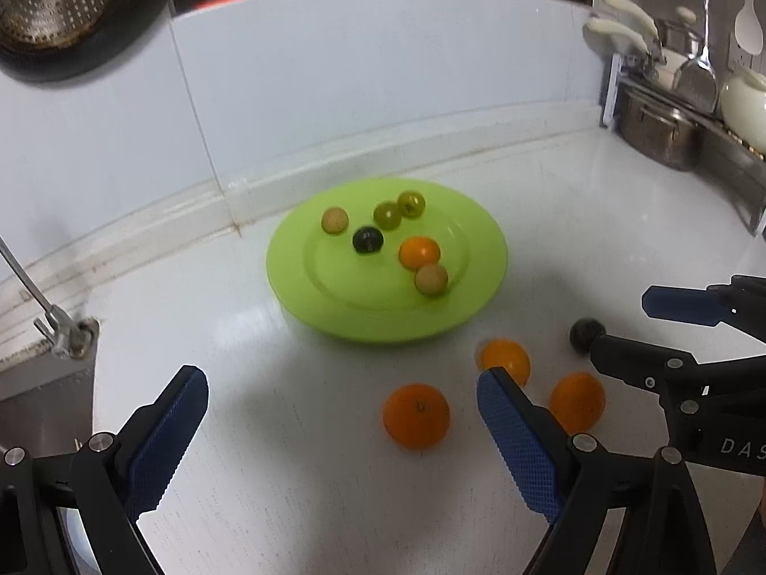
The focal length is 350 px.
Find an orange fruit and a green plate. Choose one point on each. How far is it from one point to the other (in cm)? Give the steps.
Orange fruit: at (414, 414), depth ≈ 18.4 cm
Green plate: at (351, 295), depth ≈ 28.9 cm
Gap across the image ≈ 6.9 cm
Depth gap = 28.9 − 18.4 = 10.5 cm
Straight-line distance = √(gap across the image² + depth gap²) = √(6.9² + 10.5²) = 12.6 cm
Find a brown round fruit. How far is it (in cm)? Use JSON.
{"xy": [430, 280], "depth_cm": 26.7}
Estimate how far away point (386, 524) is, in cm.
16.4
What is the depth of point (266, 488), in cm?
18.7
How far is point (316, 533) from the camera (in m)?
0.164
